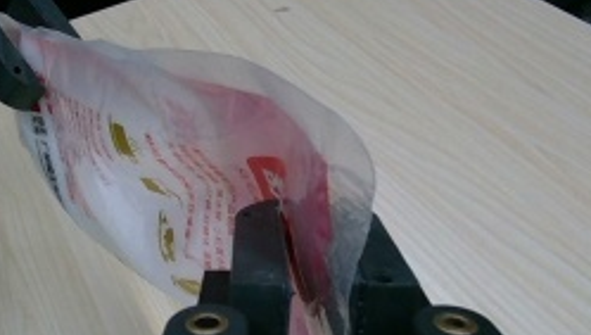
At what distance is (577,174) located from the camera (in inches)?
14.63

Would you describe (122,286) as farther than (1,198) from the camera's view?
No

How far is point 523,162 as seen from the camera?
379mm

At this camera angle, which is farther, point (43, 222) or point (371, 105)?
point (371, 105)

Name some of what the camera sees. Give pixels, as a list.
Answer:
- pouch (172, 177)
- crumpled film (314, 260)

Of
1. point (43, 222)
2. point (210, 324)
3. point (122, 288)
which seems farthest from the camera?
point (43, 222)

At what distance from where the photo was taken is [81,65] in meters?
0.17

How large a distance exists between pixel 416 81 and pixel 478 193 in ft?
0.41

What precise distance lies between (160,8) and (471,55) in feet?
1.00

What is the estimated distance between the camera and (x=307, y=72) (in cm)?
45.3

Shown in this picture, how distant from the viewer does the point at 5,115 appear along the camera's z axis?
0.42 metres

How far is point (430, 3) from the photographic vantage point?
1.743ft

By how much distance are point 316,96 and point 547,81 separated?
0.19m

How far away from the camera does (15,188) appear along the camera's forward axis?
1.182 feet

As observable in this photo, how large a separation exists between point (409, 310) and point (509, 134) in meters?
0.35

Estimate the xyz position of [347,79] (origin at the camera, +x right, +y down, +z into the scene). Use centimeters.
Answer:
(4.3, -7.3, 44.6)

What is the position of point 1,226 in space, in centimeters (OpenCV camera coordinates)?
(-20.2, 4.0, 33.6)

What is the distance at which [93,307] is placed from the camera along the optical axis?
0.966 ft
